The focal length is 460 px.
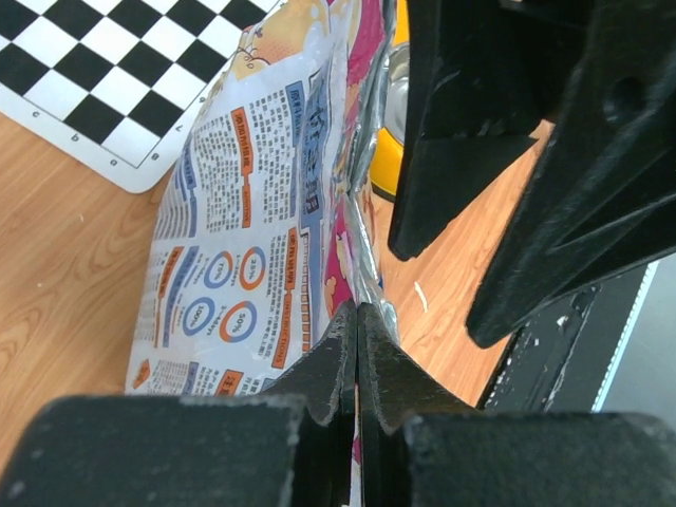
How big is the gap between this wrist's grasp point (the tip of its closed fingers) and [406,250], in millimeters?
37

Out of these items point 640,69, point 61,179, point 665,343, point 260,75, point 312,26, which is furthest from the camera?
point 665,343

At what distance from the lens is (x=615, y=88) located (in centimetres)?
9.2

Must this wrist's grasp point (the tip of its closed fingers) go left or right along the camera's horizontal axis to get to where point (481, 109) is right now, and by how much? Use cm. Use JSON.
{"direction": "right", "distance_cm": 4.2}

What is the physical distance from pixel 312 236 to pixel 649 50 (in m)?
0.16

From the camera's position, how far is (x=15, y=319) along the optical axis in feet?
1.23

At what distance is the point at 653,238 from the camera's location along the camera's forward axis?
12.9 cm

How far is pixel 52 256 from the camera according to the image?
1.288 ft

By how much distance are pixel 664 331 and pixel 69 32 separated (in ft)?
2.41

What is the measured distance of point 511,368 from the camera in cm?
48.4

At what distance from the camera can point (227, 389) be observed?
23.2 cm

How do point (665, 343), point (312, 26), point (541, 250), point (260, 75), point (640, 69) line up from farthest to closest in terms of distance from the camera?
point (665, 343), point (260, 75), point (312, 26), point (541, 250), point (640, 69)

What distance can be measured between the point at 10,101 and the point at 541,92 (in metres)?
0.44

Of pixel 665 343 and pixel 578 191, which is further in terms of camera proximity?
pixel 665 343

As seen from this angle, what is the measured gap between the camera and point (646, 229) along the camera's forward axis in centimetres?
13.0

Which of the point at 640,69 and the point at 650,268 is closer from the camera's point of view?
the point at 640,69

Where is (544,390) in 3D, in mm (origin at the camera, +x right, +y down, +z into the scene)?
(227, 150, 487)

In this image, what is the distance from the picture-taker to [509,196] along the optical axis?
1.744 ft

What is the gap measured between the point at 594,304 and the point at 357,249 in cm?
48.9

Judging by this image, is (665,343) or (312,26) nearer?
(312,26)

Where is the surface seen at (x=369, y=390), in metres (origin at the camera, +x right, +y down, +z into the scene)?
(0.006, 0.024, 0.081)

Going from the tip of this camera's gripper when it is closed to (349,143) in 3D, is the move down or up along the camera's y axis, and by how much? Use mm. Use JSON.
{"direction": "up", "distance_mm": 56}

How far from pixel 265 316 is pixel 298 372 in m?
0.15

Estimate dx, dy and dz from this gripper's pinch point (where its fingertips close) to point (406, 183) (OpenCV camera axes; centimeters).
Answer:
(1.7, -4.3, 0.9)

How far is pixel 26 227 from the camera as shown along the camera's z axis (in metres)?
0.39

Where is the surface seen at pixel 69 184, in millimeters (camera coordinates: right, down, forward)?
(-232, -60, 408)

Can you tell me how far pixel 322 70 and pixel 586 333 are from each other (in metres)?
0.46
